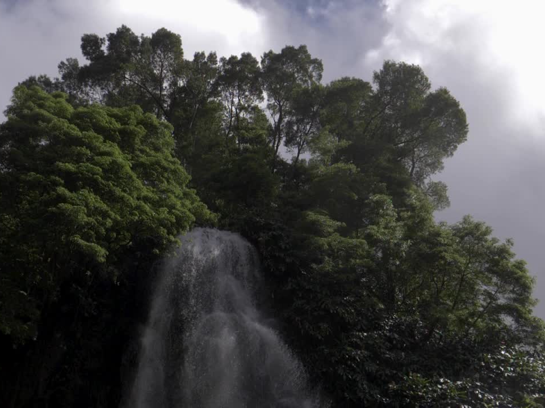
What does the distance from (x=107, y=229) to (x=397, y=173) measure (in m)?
20.1

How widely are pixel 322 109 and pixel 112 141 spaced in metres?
18.6

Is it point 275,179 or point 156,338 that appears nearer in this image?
point 156,338

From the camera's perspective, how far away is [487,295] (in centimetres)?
1621

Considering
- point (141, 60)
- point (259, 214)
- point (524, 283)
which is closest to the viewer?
point (524, 283)

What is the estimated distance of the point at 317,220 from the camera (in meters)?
19.7

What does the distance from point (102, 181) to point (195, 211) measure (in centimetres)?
457

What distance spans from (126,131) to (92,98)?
721 inches

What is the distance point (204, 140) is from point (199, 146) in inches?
25.1

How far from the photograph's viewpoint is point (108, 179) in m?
12.5

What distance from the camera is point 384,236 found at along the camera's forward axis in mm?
17246

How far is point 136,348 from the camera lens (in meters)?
15.3

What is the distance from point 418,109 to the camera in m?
31.9

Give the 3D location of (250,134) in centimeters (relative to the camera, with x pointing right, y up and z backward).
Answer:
(-144, 458, -2695)

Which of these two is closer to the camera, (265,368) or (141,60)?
(265,368)

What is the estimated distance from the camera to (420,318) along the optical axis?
17.4 m

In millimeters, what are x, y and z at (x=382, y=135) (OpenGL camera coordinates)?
(8636, 5369, -32782)

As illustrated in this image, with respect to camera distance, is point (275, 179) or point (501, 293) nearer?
point (501, 293)

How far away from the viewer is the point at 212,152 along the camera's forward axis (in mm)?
28478

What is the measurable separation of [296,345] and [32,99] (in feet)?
43.8

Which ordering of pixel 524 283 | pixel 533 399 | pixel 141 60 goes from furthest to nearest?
pixel 141 60 → pixel 524 283 → pixel 533 399

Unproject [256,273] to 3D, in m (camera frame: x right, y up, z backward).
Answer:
(-0.76, -3.23, -19.20)

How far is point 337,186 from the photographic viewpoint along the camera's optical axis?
22503 mm
